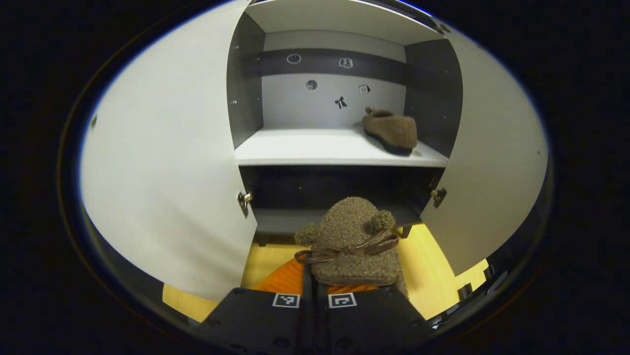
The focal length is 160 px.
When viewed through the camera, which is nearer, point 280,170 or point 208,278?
point 208,278

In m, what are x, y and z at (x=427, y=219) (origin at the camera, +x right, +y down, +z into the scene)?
(0.310, 0.124, 0.340)

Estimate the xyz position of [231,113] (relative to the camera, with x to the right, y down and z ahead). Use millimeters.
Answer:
(-164, -148, 254)

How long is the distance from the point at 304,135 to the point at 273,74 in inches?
10.67

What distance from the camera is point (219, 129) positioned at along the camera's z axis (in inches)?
7.81

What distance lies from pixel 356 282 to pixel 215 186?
0.221m

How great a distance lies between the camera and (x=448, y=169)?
27.3cm

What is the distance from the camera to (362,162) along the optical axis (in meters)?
0.275

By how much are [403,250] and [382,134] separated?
409mm

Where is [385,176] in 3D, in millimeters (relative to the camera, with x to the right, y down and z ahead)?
(275, -16, 574)

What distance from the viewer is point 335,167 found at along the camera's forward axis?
1.889 feet

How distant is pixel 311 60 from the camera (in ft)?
1.173

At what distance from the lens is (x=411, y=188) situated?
0.446 meters

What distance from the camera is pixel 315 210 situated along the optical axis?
42.0 cm

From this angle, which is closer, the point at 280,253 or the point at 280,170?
the point at 280,253

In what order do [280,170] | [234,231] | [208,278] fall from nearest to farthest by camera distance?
[208,278]
[234,231]
[280,170]

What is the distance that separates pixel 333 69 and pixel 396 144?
352 mm

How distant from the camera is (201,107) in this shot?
14.2 cm

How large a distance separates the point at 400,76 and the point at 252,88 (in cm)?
49.1

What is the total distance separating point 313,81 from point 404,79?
32.8 centimetres

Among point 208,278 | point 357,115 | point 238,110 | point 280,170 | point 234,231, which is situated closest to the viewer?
point 208,278

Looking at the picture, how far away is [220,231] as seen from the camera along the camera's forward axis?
0.659 feet

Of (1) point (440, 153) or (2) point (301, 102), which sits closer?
(1) point (440, 153)
